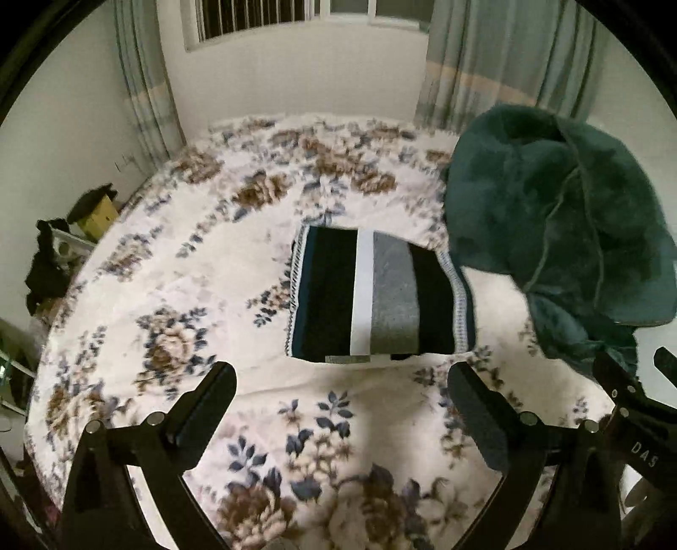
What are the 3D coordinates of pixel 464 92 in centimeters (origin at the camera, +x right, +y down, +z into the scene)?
(57.0, -93.8, 88.9)

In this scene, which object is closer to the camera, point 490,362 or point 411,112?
point 490,362

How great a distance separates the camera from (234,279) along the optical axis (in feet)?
1.659

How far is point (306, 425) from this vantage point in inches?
14.44

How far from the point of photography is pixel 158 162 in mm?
1410

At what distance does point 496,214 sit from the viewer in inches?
20.97

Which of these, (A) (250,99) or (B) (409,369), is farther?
(A) (250,99)

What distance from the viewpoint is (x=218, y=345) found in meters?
0.425

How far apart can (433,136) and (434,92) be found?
0.309 meters

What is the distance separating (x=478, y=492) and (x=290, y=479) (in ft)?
1.050

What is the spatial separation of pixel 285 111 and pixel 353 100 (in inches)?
15.86

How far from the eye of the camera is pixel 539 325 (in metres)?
0.463

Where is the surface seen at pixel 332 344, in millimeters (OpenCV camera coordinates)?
(-19, 81, 367)

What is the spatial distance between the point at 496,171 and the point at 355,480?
759 mm

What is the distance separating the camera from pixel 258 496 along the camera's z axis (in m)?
0.290

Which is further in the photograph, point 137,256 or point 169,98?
point 169,98

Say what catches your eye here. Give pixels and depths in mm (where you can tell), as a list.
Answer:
- striped garment [378, 296]: 386 mm
- yellow box [95, 215]
- barred window [258, 18]
- floral bed cover [190, 262]: 527 mm

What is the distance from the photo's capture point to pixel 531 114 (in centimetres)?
54.0
